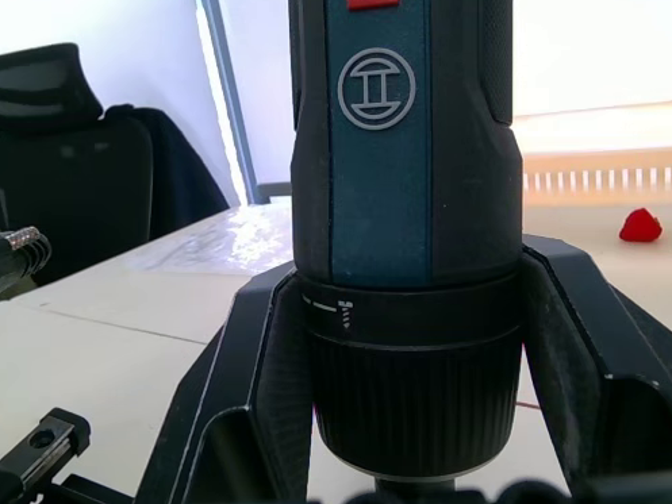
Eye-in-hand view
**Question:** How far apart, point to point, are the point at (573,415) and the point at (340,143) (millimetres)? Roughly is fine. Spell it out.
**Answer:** forty-nine millimetres

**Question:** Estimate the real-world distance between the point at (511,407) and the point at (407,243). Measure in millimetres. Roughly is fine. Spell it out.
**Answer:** thirty-six millimetres

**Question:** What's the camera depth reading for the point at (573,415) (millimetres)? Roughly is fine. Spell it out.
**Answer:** sixty-seven millimetres

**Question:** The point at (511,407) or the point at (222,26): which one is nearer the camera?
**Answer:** the point at (511,407)

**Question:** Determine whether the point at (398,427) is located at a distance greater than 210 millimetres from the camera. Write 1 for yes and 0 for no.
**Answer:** 0

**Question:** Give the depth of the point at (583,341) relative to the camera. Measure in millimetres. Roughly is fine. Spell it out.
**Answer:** sixty-four millimetres

